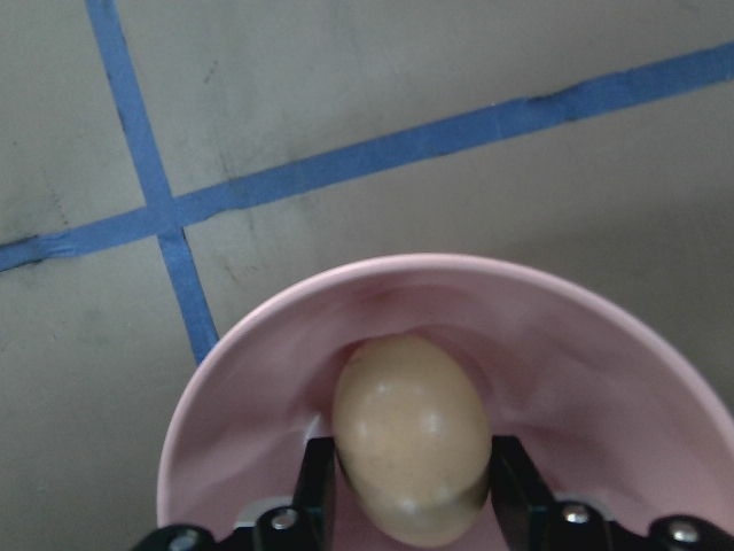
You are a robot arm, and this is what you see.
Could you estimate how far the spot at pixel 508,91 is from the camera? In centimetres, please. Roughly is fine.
15cm
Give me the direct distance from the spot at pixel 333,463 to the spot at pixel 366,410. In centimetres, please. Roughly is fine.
2cm
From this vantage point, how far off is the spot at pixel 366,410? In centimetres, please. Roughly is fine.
14cm
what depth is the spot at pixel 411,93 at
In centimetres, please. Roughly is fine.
16cm
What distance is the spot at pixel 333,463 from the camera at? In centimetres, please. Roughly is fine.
15cm
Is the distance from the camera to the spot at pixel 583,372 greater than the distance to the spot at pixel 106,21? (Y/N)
N
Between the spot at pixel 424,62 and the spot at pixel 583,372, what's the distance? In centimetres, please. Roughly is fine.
10cm
